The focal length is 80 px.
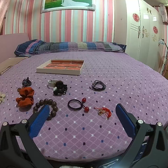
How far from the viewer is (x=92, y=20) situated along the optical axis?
1494 millimetres

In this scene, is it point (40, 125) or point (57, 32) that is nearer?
point (40, 125)

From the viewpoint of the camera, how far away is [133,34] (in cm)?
119.9

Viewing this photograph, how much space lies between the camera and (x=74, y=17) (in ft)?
4.666

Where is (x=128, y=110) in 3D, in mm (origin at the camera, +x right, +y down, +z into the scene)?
(172, 103, 266)

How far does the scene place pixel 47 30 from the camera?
149.0cm

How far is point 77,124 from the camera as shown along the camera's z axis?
0.746 feet

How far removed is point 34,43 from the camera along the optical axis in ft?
4.274

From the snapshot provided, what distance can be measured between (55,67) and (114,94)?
0.480m

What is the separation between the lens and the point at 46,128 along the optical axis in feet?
0.668

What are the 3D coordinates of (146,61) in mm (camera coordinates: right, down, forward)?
(1607, -569, 1534)

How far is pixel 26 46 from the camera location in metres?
1.165

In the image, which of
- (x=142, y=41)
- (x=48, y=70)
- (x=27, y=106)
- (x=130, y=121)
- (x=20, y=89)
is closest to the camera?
(x=130, y=121)

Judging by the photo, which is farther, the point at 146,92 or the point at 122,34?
the point at 122,34

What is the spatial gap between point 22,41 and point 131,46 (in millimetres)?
2417

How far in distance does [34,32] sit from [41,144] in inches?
89.86

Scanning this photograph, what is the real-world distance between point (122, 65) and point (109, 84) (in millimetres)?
439

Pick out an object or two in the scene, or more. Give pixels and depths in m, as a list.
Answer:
- red tasselled charm (104, 110): 0.268 m
